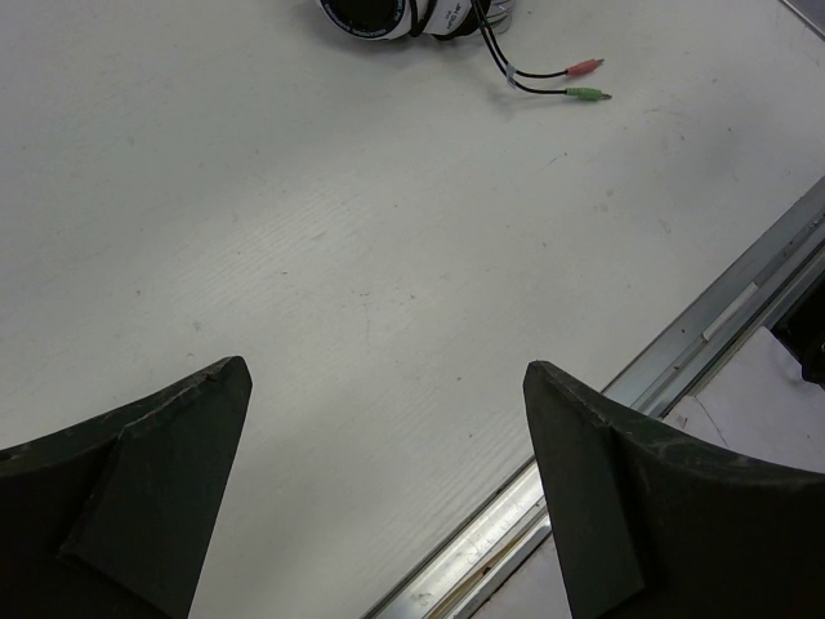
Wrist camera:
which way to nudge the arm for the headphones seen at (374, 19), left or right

Left

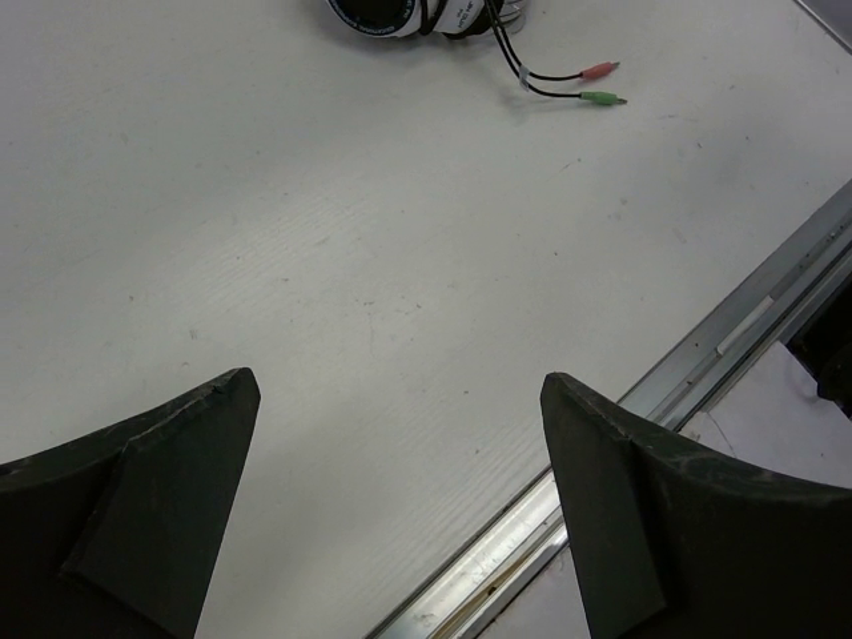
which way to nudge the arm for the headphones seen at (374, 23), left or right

Left

